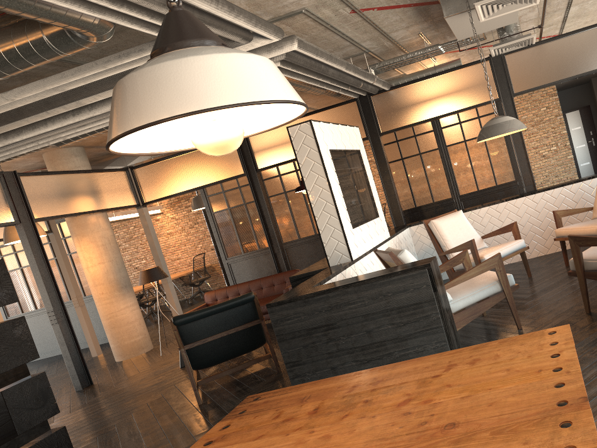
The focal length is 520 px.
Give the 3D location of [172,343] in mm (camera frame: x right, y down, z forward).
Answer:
(-1770, 1784, 8772)

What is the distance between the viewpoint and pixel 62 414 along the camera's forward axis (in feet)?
21.3

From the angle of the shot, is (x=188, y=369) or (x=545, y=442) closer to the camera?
(x=545, y=442)

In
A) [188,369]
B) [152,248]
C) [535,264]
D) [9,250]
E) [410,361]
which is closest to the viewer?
[410,361]

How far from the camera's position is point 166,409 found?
524 cm

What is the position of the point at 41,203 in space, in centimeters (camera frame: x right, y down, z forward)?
(-304, -25, 780)

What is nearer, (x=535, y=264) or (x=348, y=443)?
(x=348, y=443)

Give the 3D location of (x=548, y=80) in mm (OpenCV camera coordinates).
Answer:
(3289, -1960, 6499)

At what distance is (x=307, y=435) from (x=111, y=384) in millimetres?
6315

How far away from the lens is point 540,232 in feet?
20.0

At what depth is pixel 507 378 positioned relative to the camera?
1.30 meters

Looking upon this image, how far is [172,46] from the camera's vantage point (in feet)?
3.40

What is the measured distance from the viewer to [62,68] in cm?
535

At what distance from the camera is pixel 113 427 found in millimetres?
5258

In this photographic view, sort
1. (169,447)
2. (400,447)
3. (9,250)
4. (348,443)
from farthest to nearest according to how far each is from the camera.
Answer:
1. (9,250)
2. (169,447)
3. (348,443)
4. (400,447)

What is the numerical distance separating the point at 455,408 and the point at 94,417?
17.4 ft

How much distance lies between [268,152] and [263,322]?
371 centimetres

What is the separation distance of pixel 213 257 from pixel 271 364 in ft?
30.4

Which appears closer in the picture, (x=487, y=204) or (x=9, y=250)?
(x=487, y=204)

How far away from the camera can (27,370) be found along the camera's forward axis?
4033 millimetres

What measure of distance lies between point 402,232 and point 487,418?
539 centimetres

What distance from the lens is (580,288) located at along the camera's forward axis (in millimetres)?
3629

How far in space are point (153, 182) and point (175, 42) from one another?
8328 millimetres
